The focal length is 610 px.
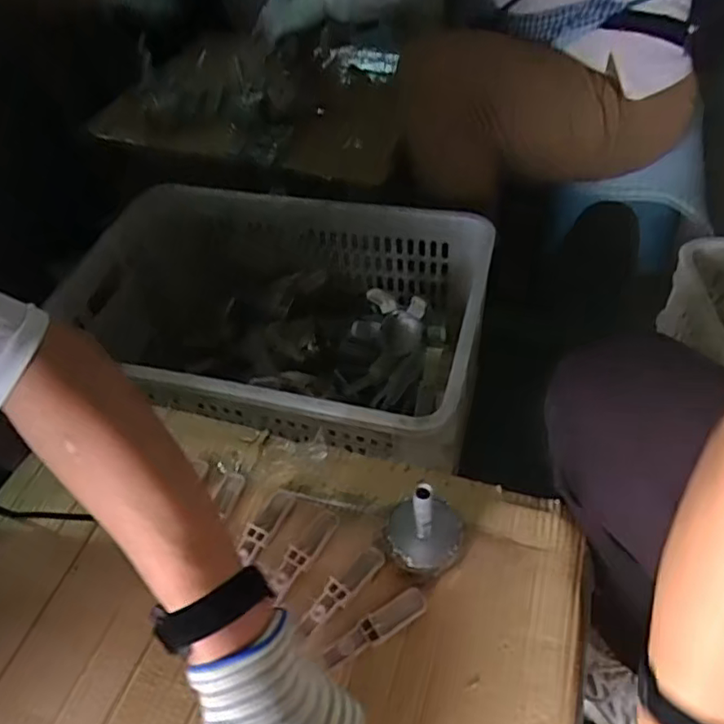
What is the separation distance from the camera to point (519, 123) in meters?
0.94

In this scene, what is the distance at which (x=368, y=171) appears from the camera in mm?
1244

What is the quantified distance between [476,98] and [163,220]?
529mm

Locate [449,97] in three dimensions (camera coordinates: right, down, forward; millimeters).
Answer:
(133, -400, 926)

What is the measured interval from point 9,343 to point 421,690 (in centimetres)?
36.6

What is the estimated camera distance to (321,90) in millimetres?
1265

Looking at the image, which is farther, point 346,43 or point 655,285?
point 346,43

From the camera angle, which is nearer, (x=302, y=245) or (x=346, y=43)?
(x=302, y=245)

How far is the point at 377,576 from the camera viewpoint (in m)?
0.49

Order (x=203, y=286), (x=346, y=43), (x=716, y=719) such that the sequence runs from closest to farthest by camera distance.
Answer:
(x=716, y=719), (x=203, y=286), (x=346, y=43)

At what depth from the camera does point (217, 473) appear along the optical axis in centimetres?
58.1

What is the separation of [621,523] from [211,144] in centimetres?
90.0

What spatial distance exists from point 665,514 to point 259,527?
32.6cm

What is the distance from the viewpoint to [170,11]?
1.28m

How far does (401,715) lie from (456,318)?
62.3 cm

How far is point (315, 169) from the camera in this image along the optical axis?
54.99 inches

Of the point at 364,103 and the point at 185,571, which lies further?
the point at 364,103

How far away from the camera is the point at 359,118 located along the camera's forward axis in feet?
3.94

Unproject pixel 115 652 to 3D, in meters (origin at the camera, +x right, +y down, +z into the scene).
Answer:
(-0.193, 0.227, 0.479)

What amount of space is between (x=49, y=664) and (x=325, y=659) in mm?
222

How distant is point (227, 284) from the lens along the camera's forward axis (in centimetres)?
102.1

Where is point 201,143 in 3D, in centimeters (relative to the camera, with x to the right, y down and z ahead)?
(-27.9, -38.1, 106.6)

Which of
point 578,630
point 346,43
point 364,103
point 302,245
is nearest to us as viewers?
point 578,630
